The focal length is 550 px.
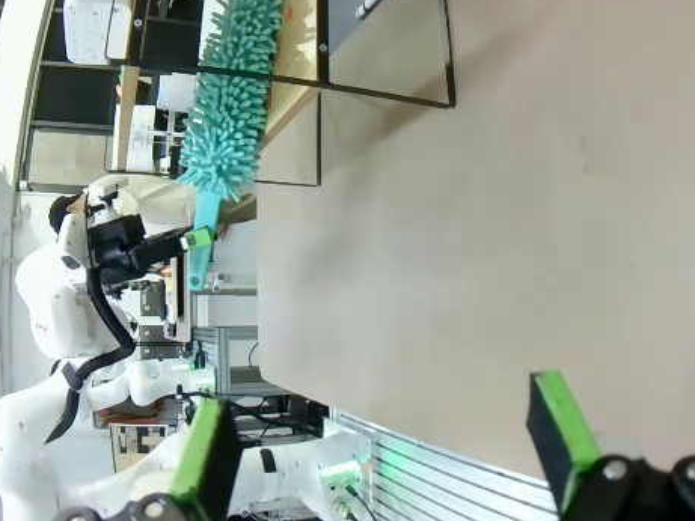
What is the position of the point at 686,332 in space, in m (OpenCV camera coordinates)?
(0.228, 0.051, 0.314)

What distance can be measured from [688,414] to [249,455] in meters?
0.866

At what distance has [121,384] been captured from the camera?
231.6cm

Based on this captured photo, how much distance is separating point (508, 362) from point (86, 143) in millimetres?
6085

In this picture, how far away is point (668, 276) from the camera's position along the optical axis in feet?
1.081

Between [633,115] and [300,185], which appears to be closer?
[633,115]

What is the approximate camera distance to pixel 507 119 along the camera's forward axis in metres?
0.489

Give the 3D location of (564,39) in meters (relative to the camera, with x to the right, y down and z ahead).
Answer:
(0.187, -0.189, 0.413)

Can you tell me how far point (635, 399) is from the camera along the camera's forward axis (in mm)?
352

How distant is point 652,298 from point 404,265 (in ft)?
1.152

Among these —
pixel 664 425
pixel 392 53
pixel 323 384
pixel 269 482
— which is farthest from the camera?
pixel 269 482

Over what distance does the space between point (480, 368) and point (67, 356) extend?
1.911ft

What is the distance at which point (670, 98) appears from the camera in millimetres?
322

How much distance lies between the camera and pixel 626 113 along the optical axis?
1.177ft

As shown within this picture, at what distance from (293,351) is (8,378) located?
5.747 metres

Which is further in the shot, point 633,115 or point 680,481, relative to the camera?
point 633,115

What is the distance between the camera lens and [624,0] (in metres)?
0.348

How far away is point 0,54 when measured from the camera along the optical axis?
15.263ft

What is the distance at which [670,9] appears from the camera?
31.2 centimetres

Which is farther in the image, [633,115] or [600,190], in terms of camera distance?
[600,190]

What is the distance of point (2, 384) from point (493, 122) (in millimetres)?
6167

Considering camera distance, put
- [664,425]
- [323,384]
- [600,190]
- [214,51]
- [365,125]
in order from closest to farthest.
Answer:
[664,425]
[600,190]
[214,51]
[365,125]
[323,384]

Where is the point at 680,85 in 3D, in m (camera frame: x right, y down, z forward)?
(0.231, -0.120, 0.312)
